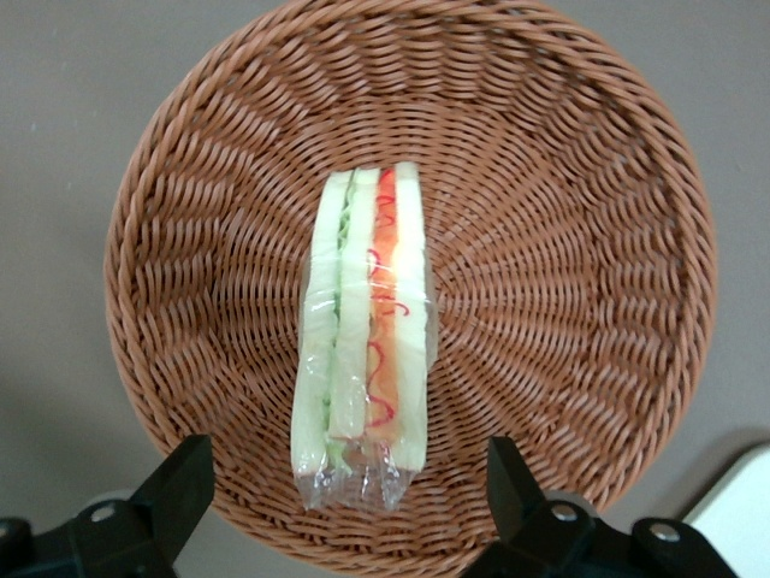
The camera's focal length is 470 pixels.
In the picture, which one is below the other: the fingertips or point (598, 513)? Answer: point (598, 513)
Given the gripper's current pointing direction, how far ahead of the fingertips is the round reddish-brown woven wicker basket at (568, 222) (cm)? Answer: 10.8
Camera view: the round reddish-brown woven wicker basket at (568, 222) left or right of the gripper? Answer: right
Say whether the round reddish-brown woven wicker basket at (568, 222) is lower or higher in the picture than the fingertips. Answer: higher
